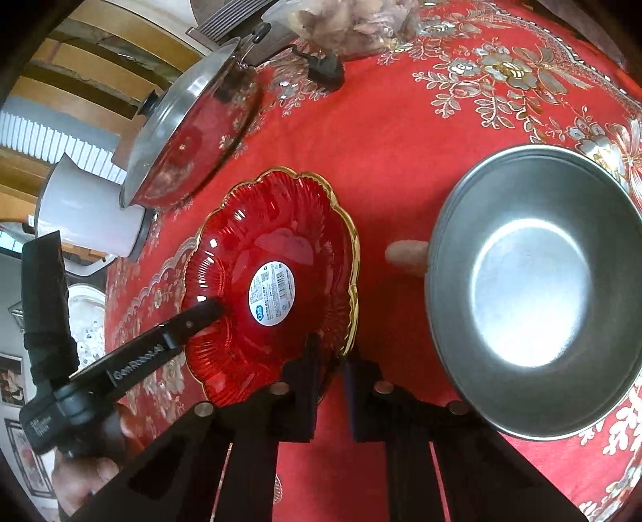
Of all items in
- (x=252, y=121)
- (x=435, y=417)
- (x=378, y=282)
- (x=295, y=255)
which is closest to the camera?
(x=435, y=417)

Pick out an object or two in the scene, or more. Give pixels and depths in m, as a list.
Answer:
- steel bowl (534, 289): 0.083 m
- red plate (273, 225): 0.165 m

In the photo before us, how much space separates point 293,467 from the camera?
0.13m

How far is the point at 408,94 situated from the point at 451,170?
0.258 feet

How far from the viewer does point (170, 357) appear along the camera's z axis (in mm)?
104

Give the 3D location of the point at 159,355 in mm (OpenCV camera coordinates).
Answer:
(-84, 40, 98)

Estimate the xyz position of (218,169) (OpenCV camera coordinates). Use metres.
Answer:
(-0.125, -0.124, 0.246)

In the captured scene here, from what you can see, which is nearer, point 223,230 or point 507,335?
point 507,335

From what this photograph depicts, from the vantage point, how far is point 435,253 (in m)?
0.07

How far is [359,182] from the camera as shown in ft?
0.48

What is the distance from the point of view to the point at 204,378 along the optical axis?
147 millimetres

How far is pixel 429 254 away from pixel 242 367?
142 mm

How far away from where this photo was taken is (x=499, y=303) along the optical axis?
9.1 centimetres

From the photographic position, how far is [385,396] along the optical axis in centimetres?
7.4

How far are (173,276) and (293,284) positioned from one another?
196mm

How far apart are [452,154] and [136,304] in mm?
470

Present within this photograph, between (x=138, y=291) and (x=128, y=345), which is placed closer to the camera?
(x=128, y=345)

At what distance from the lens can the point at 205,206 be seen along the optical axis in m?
0.24
